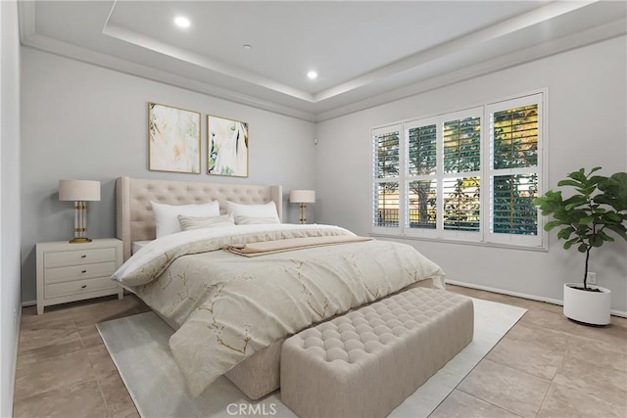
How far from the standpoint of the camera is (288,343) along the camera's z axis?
153cm

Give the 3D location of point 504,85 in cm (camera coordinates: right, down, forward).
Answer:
(215, -139, 346)

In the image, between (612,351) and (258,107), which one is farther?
(258,107)

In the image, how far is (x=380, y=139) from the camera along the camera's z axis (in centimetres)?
471

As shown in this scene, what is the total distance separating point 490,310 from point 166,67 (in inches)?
174

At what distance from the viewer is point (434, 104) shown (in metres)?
4.05

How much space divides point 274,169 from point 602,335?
4.28 meters

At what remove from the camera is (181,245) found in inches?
89.7

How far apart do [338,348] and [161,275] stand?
1.48 metres

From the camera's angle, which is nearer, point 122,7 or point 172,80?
point 122,7

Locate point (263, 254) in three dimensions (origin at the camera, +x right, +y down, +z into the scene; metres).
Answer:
(-0.36, 0.32, 2.19)

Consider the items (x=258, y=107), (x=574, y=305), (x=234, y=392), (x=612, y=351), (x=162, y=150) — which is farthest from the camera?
(x=258, y=107)

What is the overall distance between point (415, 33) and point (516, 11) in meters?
0.89

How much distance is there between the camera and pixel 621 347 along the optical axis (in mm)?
2199

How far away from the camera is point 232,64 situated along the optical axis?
3.88m

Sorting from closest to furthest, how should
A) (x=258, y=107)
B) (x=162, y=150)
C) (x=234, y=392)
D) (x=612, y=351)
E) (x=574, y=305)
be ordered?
1. (x=234, y=392)
2. (x=612, y=351)
3. (x=574, y=305)
4. (x=162, y=150)
5. (x=258, y=107)

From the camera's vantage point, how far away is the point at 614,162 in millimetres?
2805

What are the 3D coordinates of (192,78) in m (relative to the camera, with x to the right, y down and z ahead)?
(-1.57, -1.70, 3.99)

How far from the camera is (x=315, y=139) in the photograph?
5.70 m

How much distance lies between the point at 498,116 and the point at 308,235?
2.58m

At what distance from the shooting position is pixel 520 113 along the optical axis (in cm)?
335

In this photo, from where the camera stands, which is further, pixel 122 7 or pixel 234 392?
pixel 122 7

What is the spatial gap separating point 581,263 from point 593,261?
9 centimetres
